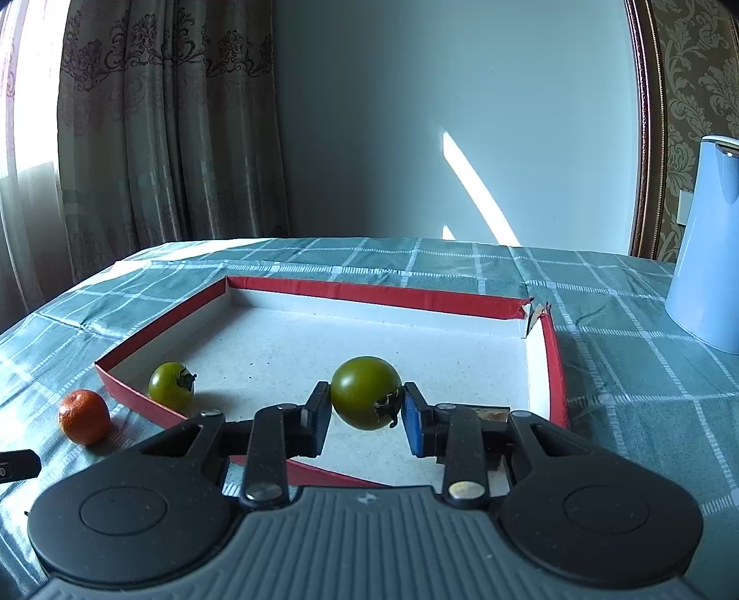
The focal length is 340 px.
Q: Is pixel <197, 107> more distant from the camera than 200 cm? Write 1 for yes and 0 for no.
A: 0
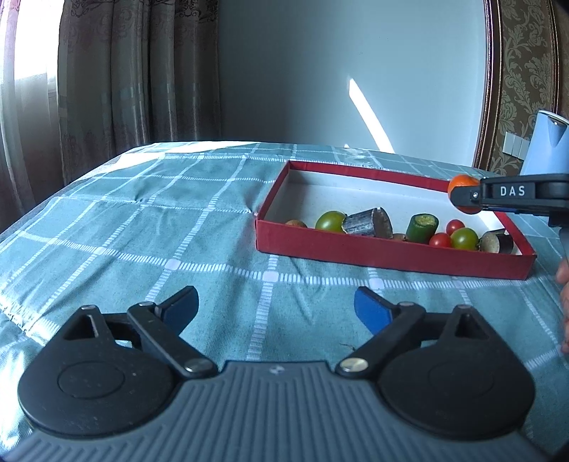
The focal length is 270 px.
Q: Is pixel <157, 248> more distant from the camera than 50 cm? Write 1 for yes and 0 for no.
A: 0
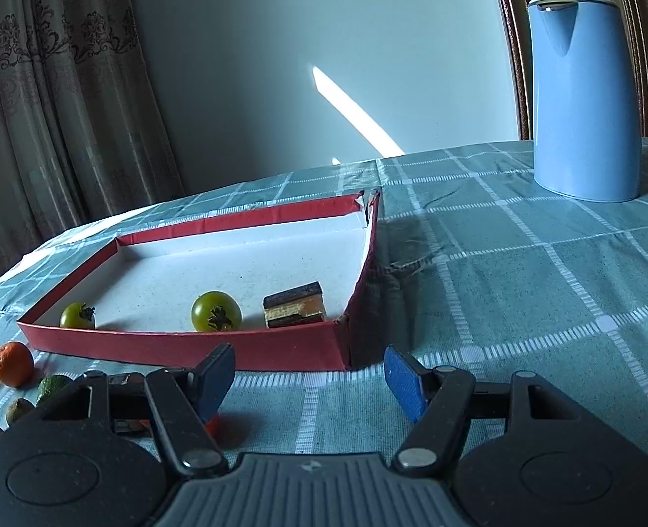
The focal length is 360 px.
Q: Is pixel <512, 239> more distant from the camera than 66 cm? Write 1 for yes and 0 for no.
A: 0
